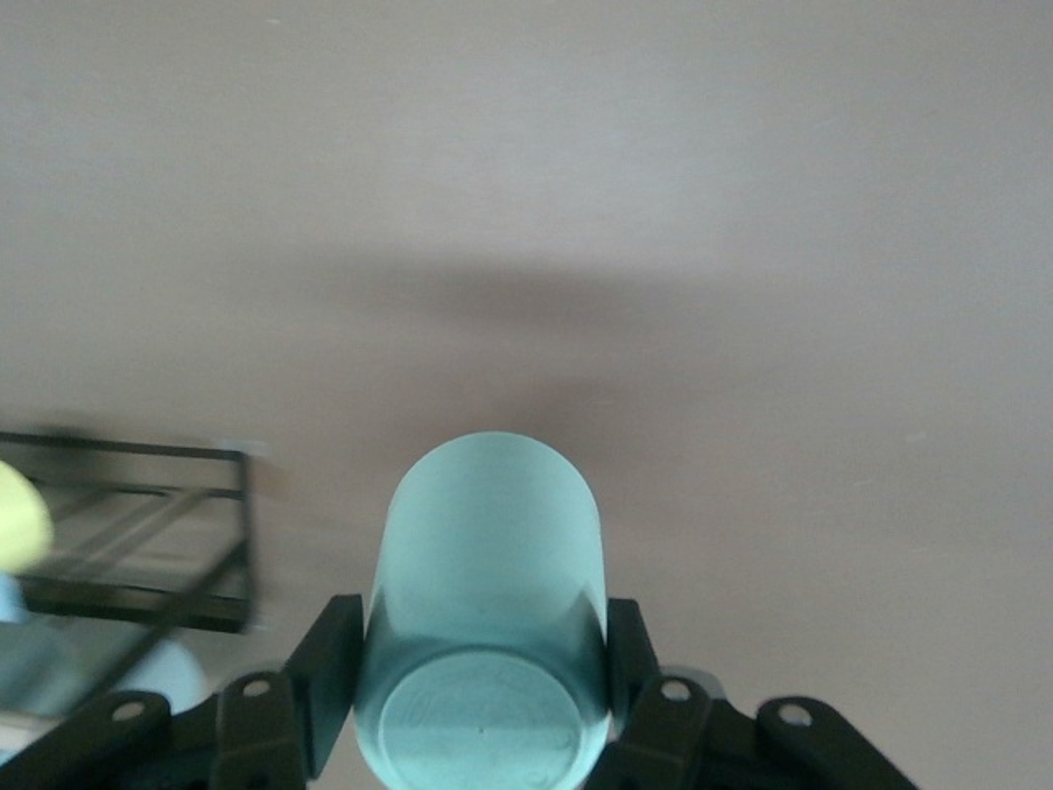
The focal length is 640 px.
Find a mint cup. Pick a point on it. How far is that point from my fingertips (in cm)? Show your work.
Where the fingertips would meet: at (488, 629), depth ≈ 16.4 cm
Mint cup: at (484, 667), depth ≈ 12.7 cm
Forward = object depth - fingertip depth = 12.7 - 16.4 = -3.7 cm
Right of the fingertips ≈ 0.2 cm
Down from the fingertips ≈ -0.6 cm
Total distance = √(forward² + right² + down²) = √((-3.7)² + 0.2² + (-0.6)²) = 3.8 cm
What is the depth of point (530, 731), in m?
0.131
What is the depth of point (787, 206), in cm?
36.1
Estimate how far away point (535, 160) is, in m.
0.359
